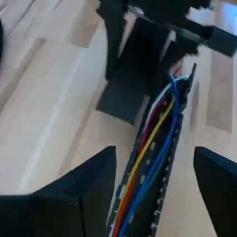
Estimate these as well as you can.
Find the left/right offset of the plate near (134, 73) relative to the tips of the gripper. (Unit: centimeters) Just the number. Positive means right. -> -1.3
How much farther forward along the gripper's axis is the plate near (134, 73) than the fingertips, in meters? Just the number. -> 0.164
